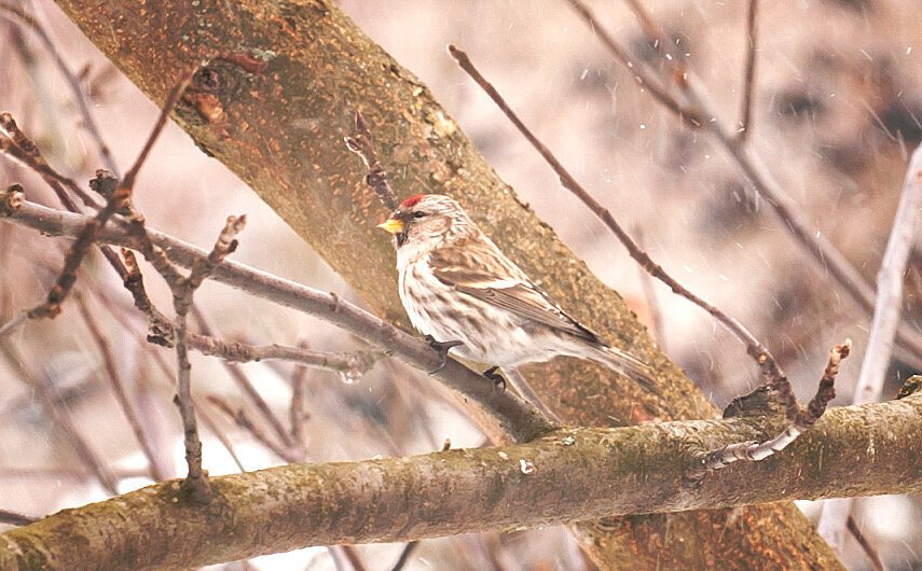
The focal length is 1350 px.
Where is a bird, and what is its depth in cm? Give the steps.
Location: (483, 295)
Opposite edges: (380, 224), (654, 390)
Size in pixels = √((654 − 380)² + (390 − 224)²) = 320 px
True size ≈ 13.2 cm
Depth = focal length × true size ÷ size in pixels = 1350 × 13.2 ÷ 320 = 55.7 cm
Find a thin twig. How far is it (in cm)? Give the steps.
Location: (623, 236)
Opposite edges: (449, 49), (795, 404)
Size in pixels = √((795 − 449)² + (404 − 49)²) = 496 px
True size ≈ 17.5 cm
Depth = focal length × true size ÷ size in pixels = 1350 × 17.5 ÷ 496 = 47.6 cm
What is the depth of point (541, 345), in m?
0.531
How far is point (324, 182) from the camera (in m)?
0.521
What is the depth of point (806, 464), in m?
0.489
